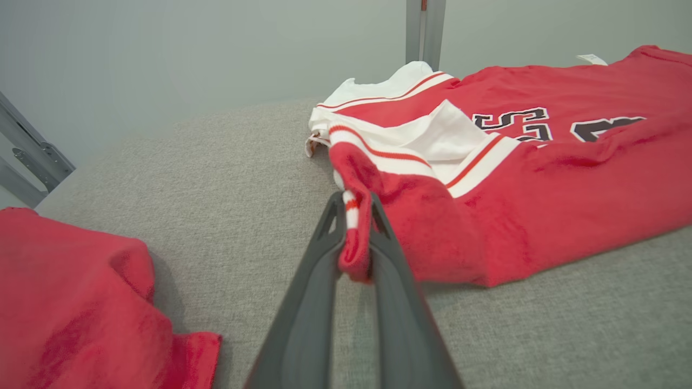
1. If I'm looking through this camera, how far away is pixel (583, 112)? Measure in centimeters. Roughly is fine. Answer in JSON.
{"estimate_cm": 22}
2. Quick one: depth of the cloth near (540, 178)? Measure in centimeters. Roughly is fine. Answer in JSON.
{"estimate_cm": 17}
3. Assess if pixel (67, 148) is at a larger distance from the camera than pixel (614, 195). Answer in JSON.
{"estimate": true}
